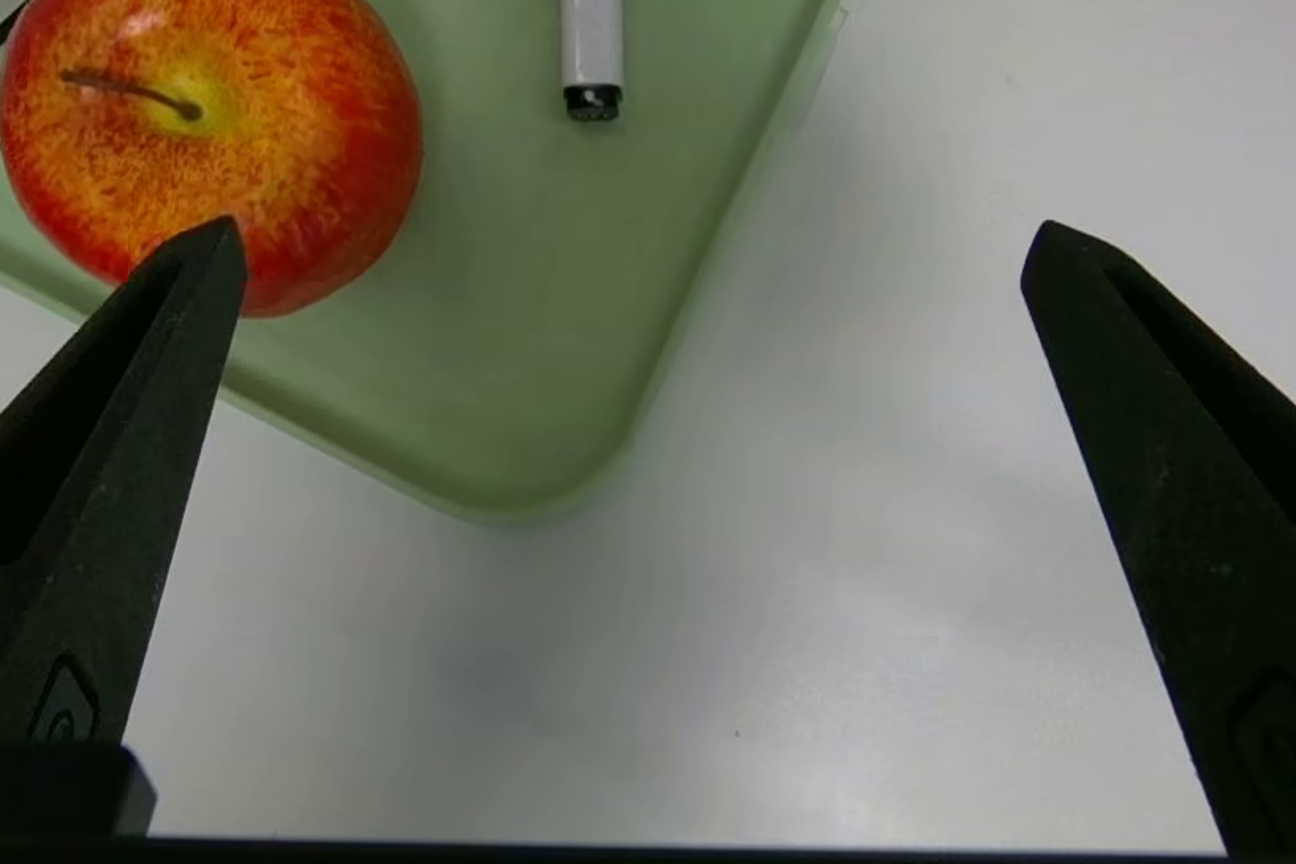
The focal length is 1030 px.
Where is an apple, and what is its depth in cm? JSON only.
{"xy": [206, 86], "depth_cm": 18.8}
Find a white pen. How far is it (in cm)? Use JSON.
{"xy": [592, 38], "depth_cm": 22.7}
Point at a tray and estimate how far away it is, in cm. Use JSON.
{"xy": [466, 371], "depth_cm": 24.1}
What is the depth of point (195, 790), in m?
0.245
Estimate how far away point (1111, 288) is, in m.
0.097
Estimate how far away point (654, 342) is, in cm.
23.5
